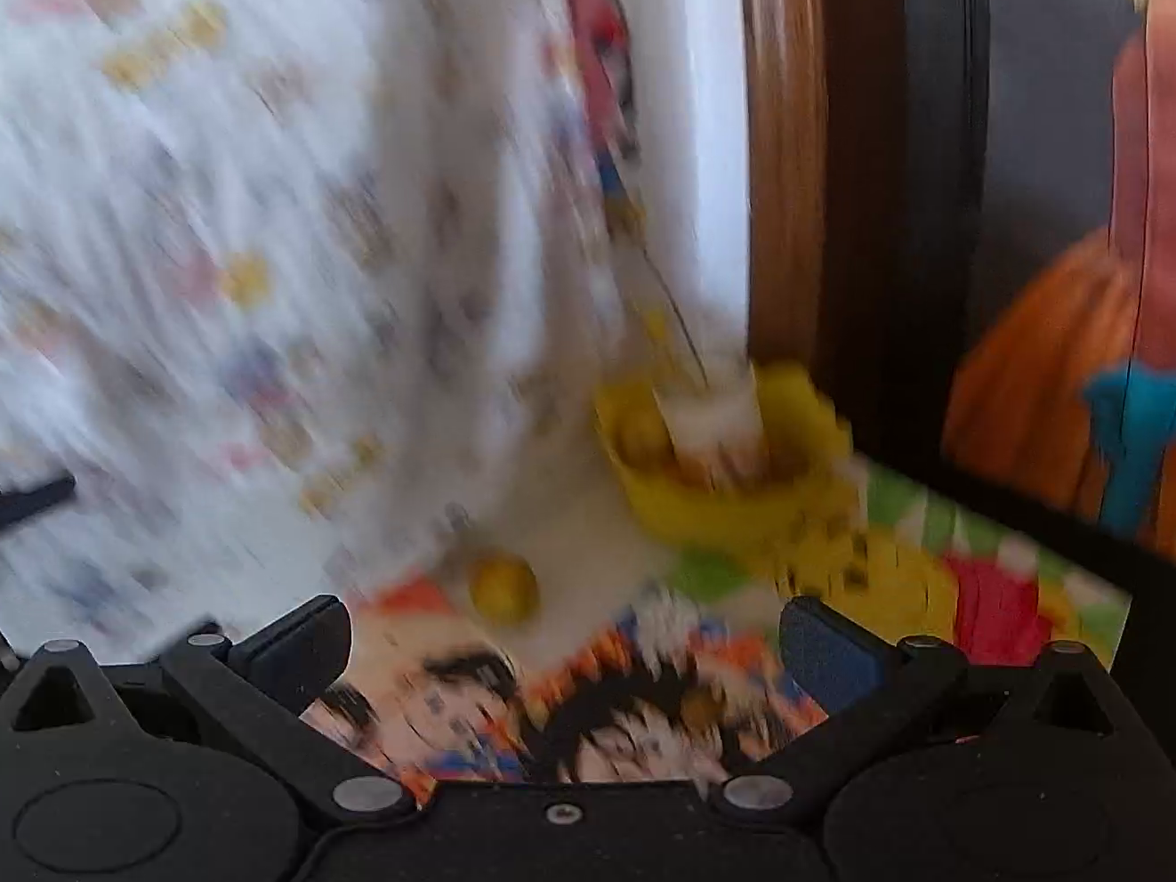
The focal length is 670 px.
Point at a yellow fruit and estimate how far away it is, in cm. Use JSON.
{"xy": [504, 589], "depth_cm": 49.7}
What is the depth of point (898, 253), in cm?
69.8
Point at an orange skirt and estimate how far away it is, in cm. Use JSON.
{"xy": [1018, 416], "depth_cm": 66.6}
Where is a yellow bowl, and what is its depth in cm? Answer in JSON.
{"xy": [801, 424], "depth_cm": 57.9}
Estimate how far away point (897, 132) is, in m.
0.608
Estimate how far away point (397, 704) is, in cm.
46.1
